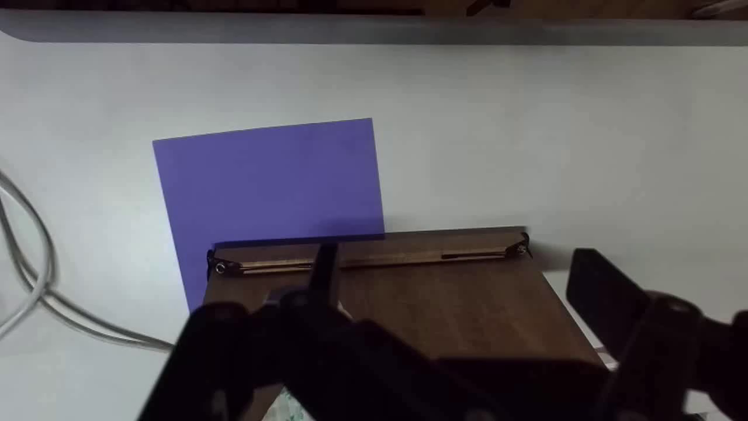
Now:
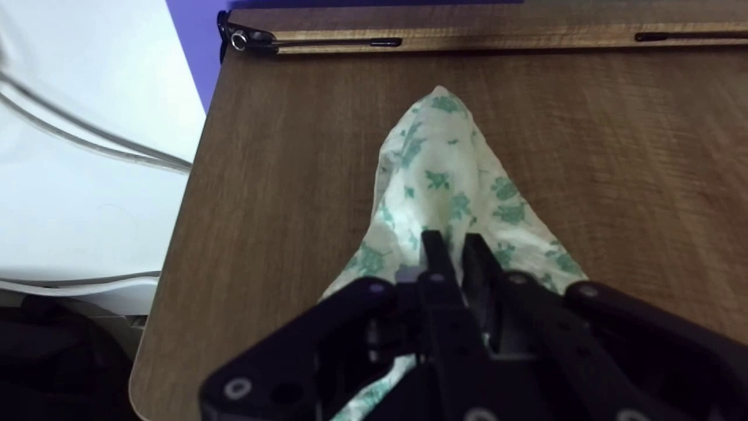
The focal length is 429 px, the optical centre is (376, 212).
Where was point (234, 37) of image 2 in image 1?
[217, 266]
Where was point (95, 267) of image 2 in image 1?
out of view
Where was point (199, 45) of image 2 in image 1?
[192, 271]
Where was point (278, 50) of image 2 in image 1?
[243, 272]
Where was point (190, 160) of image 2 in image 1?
[172, 341]
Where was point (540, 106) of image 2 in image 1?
[392, 297]
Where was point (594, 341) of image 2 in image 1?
on the gripper
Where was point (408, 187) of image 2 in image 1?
hidden
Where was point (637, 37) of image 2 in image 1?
[442, 257]
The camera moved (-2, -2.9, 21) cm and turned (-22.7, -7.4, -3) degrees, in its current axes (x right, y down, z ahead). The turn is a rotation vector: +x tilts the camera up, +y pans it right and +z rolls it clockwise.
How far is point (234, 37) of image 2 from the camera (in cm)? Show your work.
In image 1: (217, 266)
Lens distortion: small
Corrected for the turn = (217, 266) rotated by (22.7, 7.4, 3) degrees = (276, 87)
Shift in y = 87 - 37 = 50 px
Pixels from centre = 87 - 212 = -125 px
Depth = (focal length * move down - pixels from centre * move ahead) / shift = (429 * (-2.9) - (-125) * 21) / 50 = (-1244.1 - (-2625)) / 50 = 1380.9 / 50 = 27.6 cm
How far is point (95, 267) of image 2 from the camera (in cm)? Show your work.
In image 1: out of view, so can't triangulate
Estimated depth: about 45.1 cm
